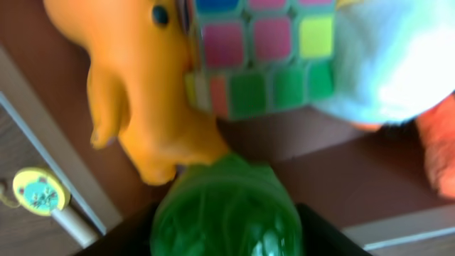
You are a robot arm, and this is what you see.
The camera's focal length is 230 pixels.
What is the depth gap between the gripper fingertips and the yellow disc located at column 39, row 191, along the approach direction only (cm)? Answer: roughly 9 cm
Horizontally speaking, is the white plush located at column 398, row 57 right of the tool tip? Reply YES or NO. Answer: YES
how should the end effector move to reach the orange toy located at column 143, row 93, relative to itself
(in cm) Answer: left: 4 cm, then up: 4 cm, then forward: 4 cm
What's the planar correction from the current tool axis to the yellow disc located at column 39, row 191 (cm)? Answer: left: 18 cm, then down: 7 cm
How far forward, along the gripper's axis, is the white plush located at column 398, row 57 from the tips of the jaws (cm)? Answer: roughly 2 cm
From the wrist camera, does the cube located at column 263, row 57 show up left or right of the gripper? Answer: right
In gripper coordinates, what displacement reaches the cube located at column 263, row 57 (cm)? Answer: right: 1 cm, then up: 6 cm, then forward: 2 cm
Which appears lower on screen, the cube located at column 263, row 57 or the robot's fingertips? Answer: the robot's fingertips
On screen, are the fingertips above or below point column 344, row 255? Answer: above
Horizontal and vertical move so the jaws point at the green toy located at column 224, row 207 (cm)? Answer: left: 0 cm, then up: 2 cm
